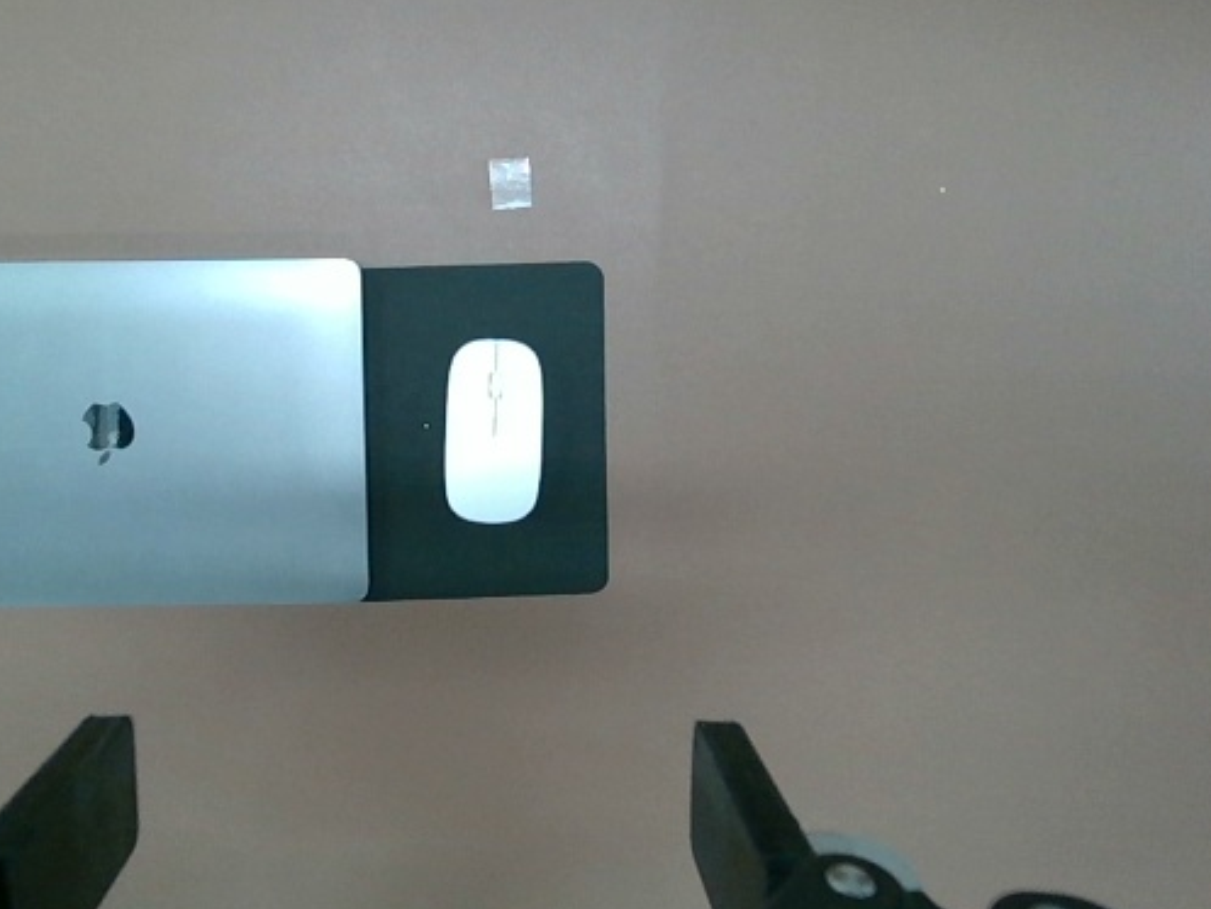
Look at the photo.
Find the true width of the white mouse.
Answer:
5.8 centimetres.
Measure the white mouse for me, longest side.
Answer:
11.3 centimetres.
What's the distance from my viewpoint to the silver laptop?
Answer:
56.6 centimetres.
